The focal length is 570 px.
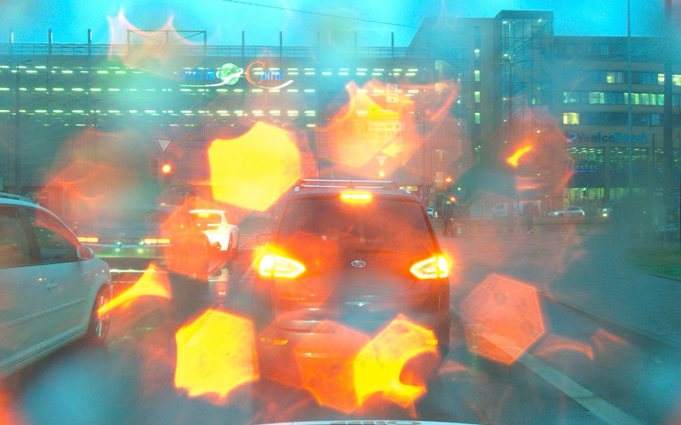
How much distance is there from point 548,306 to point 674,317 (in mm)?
1821

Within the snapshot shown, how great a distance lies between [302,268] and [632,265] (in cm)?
1099

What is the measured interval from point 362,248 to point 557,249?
47.3ft

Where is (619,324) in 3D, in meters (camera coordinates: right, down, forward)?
(3.68, 1.49, 7.71)

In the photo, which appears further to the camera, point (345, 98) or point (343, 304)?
point (345, 98)

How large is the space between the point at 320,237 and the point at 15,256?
7.94 feet

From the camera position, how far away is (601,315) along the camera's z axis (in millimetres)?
8264

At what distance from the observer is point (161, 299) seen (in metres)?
9.73

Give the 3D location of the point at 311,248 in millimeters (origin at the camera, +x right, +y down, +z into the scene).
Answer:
(-290, 311, 4749)

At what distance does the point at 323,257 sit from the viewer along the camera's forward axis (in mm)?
4719

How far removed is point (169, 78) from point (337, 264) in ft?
74.3

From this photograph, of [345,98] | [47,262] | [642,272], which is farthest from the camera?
[345,98]

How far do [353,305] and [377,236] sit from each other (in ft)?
1.88

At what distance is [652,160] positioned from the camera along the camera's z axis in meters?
17.3

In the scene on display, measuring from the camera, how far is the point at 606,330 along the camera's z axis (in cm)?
769

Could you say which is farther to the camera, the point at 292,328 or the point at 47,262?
the point at 47,262

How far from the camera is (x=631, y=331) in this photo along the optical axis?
7393 mm

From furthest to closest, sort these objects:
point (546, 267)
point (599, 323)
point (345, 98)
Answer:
point (345, 98) > point (546, 267) > point (599, 323)

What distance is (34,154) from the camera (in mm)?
79353

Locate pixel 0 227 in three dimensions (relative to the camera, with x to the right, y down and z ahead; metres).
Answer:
(-2.78, 0.15, 4.61)

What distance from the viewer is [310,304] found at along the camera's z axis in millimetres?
4652

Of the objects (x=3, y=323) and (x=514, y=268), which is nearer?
(x=3, y=323)

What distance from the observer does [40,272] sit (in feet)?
16.2
